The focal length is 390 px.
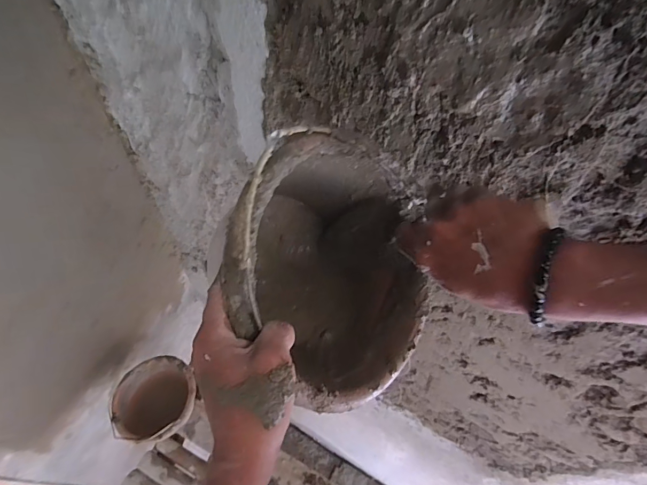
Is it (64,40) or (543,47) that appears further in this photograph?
(64,40)

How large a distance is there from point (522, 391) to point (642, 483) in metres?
0.319

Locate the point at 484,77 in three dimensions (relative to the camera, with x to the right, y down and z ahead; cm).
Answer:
(15.4, -15.9, 36.8)

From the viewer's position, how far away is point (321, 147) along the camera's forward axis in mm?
336

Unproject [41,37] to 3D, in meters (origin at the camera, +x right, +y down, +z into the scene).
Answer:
(-0.543, -0.396, 0.728)

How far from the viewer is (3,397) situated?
1.055 m

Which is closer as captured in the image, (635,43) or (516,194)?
(635,43)

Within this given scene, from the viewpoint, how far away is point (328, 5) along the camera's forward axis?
40.0cm

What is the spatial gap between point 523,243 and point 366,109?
27.8cm

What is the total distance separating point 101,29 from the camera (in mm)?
678

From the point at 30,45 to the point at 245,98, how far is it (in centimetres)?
48.9

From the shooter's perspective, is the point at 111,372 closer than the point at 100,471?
Yes

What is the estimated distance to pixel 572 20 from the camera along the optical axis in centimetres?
30.7

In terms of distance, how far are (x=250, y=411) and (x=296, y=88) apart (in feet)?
1.346

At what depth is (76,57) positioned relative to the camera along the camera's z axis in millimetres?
792

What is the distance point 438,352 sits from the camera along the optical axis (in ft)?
2.776

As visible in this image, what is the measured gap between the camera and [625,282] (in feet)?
0.778

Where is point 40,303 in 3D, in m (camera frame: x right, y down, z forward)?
(-0.753, 0.161, 1.029)

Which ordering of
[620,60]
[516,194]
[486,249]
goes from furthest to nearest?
[516,194], [620,60], [486,249]

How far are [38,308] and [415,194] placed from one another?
1.079m

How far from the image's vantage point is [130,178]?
1075mm

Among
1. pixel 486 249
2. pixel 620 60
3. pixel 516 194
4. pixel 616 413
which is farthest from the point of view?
pixel 616 413

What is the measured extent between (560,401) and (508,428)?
0.273m
